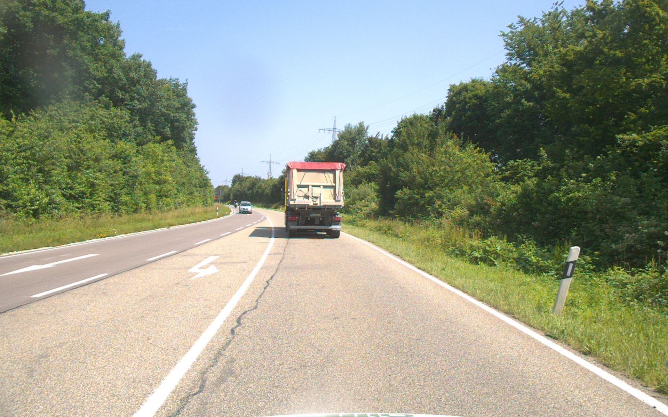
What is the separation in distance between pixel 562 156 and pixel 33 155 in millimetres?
24286

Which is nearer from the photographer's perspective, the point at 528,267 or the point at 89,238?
the point at 528,267

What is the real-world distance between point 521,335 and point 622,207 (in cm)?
956

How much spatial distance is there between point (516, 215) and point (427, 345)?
15928 millimetres

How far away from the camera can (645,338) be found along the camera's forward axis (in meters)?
6.40

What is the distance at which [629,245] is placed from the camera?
46.0ft

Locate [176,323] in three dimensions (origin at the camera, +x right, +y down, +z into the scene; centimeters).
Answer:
(-206, 143, 712)

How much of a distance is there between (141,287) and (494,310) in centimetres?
606

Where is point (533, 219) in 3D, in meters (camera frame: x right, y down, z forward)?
(6.96, 0.50, 20.15)

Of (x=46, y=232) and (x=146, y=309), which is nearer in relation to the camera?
(x=146, y=309)

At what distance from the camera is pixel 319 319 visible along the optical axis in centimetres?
768

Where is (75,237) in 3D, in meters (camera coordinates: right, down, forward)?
(-10.05, 1.16, 21.40)

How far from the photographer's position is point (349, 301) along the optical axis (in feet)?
30.1

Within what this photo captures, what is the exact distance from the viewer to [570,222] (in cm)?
1741

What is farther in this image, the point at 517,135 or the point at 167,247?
the point at 517,135

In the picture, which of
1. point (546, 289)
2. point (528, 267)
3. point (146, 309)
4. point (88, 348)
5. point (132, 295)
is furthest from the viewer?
point (528, 267)

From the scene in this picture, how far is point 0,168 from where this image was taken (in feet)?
74.5

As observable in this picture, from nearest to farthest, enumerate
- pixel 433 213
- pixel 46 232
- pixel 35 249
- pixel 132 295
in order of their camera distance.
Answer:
pixel 132 295 < pixel 35 249 < pixel 46 232 < pixel 433 213

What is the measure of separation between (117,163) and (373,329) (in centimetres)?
3244

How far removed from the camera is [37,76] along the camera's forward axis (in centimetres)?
3980

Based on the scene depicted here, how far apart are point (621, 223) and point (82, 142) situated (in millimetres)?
29192

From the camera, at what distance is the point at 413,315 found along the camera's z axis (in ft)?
26.3

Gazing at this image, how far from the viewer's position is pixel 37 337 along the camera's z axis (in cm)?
630
